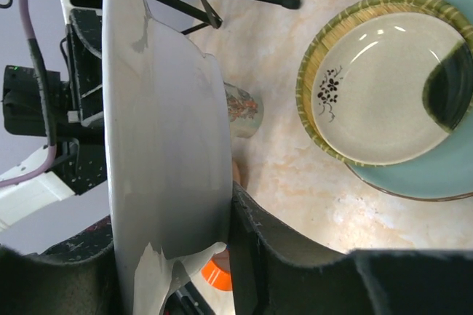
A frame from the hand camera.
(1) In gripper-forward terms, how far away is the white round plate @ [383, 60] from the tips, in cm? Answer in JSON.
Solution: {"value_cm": 19.4}
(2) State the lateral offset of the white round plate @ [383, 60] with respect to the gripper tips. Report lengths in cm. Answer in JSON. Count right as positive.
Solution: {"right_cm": 19.5}
